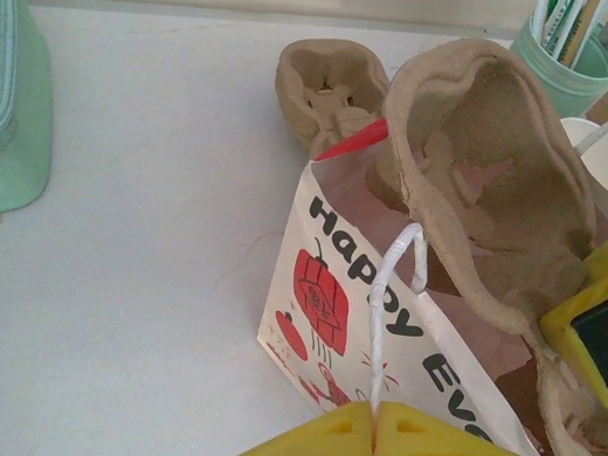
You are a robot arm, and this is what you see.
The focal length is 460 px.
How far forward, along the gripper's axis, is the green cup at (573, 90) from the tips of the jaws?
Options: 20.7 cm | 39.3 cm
39.3 cm
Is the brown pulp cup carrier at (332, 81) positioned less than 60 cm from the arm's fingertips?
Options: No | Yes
Yes
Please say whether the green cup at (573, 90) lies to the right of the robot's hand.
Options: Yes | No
Yes
